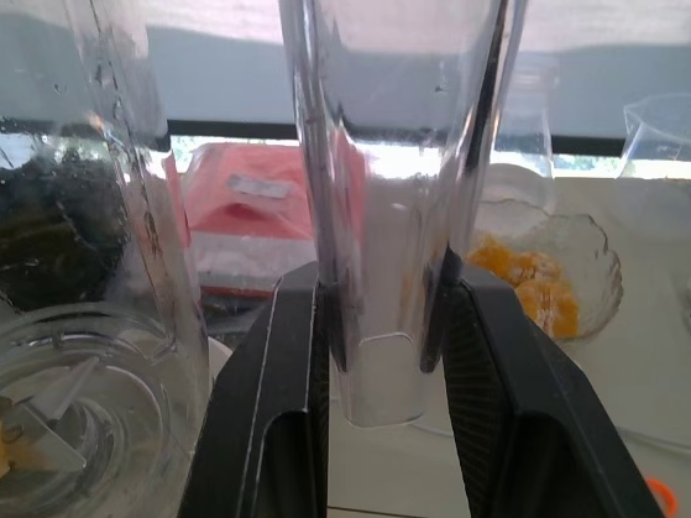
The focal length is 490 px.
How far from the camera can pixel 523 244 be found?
43.9 centimetres

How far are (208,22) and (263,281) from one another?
0.482 meters

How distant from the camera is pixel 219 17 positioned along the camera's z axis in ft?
2.190

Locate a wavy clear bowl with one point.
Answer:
(589, 260)

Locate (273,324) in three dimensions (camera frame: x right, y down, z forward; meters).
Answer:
(-0.011, 0.010, 0.073)

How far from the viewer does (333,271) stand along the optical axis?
8.1 centimetres

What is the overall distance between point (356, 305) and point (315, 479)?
28mm

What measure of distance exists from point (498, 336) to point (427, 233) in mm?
18

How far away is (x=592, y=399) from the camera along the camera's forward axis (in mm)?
63

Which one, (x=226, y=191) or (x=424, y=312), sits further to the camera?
(x=226, y=191)

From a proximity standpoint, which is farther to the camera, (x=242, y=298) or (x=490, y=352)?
(x=242, y=298)

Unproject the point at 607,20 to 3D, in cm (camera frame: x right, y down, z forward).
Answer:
(32.1, -29.2, 59.4)

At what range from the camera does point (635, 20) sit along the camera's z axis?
0.590 metres

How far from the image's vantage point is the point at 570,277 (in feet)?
1.347

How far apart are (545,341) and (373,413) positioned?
5.0cm

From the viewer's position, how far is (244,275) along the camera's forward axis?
38.1cm

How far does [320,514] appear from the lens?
69 mm
